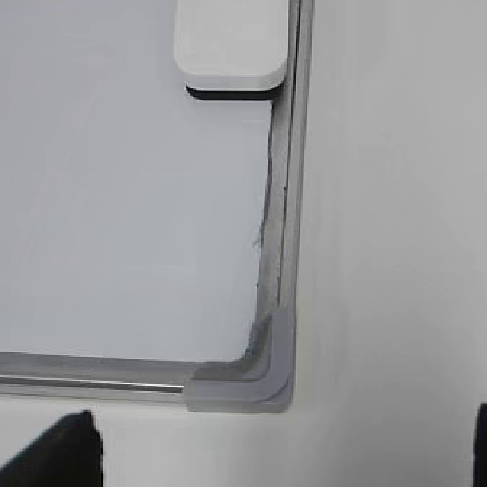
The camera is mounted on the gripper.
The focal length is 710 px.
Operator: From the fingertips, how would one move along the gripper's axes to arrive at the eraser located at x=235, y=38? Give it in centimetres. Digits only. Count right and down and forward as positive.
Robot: [-2.0, -4.7, 30.4]
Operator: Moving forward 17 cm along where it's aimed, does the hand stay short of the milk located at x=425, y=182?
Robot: can't see any milk
